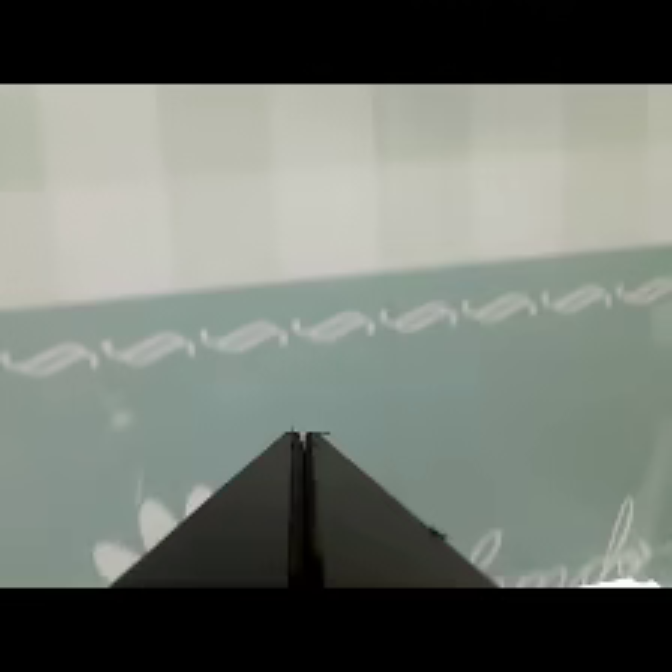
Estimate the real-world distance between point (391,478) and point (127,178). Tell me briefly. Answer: Somewhere around 6.1 in.
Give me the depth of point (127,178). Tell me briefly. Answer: It's 10.0 in away.
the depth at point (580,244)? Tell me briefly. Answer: Somewhere near 11.9 in.
